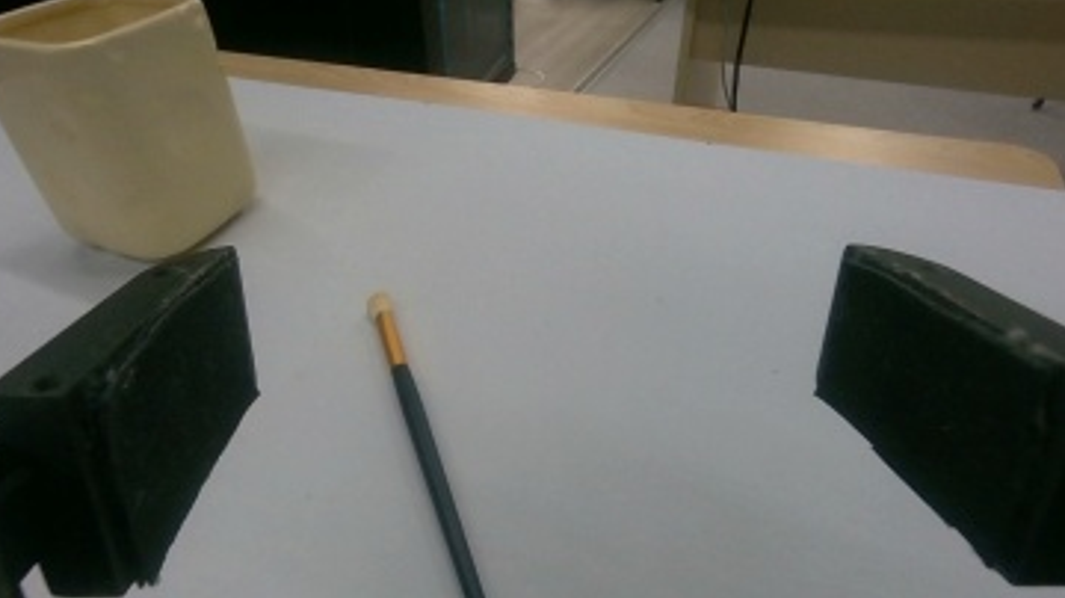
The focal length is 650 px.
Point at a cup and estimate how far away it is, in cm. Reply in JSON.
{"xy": [96, 69], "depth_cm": 26.2}
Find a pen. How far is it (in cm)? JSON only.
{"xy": [380, 303], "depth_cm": 28.1}
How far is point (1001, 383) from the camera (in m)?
0.07
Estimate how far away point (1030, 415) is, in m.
0.07
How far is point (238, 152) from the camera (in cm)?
33.6
